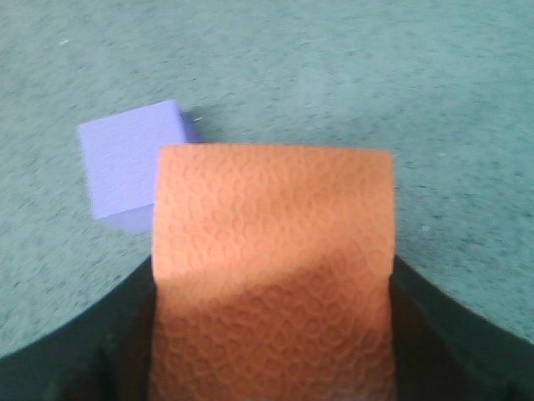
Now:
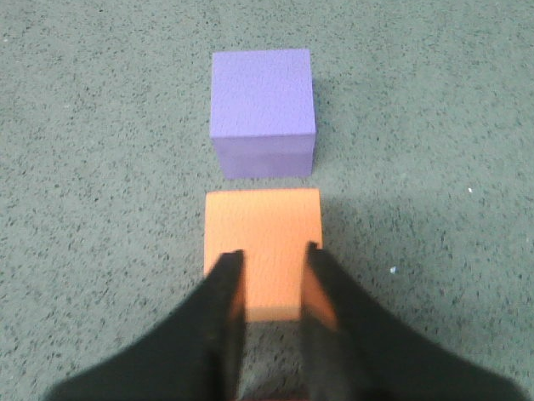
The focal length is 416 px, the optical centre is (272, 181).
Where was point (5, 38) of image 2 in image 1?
out of view
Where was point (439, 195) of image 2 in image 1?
hidden
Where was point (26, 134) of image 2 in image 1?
out of view
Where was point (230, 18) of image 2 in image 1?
[104, 55]
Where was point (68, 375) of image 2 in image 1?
out of view
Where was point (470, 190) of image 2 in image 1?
hidden
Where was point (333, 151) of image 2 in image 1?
hidden
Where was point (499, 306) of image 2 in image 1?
hidden
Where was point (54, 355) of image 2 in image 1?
out of view
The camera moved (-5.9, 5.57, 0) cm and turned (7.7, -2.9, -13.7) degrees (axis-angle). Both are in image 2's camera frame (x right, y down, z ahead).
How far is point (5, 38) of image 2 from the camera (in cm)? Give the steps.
Same point in image 1: out of view, so can't triangulate
Depth ~ 35.2 cm
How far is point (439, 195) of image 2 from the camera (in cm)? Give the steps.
Same point in image 1: hidden, so can't triangulate
Depth ~ 28.0 cm
